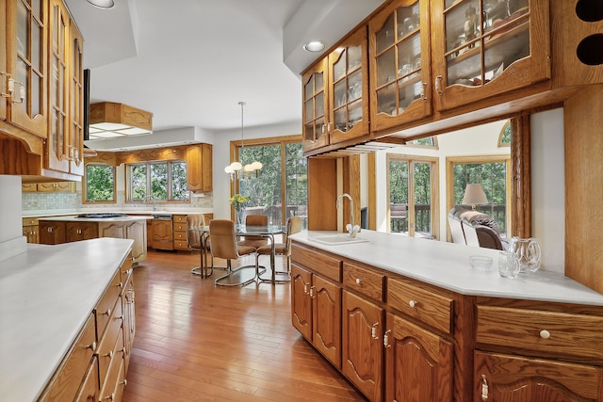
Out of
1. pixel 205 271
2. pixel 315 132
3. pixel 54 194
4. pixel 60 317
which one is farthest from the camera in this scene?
pixel 54 194

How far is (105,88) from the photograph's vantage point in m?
4.27

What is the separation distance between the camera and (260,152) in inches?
264

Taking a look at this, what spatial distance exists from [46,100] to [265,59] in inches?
94.2

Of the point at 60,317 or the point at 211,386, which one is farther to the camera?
the point at 211,386

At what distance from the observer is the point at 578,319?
1061 mm

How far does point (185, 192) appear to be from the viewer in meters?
7.34

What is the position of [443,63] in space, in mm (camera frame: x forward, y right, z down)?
(1497, 695, -674)

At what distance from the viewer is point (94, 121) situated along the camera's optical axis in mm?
4855

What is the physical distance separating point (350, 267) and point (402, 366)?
0.59 metres

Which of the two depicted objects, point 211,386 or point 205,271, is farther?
point 205,271

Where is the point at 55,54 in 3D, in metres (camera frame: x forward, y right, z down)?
(1.62, -1.30, -0.78)

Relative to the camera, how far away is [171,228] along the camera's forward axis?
666cm

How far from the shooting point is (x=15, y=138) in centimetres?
129

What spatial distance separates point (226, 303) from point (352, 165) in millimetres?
2145

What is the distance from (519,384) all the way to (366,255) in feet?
2.91

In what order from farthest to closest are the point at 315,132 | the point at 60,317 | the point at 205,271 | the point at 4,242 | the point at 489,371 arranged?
the point at 205,271 → the point at 315,132 → the point at 4,242 → the point at 489,371 → the point at 60,317

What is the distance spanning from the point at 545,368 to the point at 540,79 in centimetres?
106

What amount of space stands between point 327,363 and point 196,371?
94cm

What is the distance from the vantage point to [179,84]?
4152 millimetres

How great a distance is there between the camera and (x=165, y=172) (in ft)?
24.7

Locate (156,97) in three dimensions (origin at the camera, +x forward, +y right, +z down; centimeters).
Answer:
(466, -220, -158)
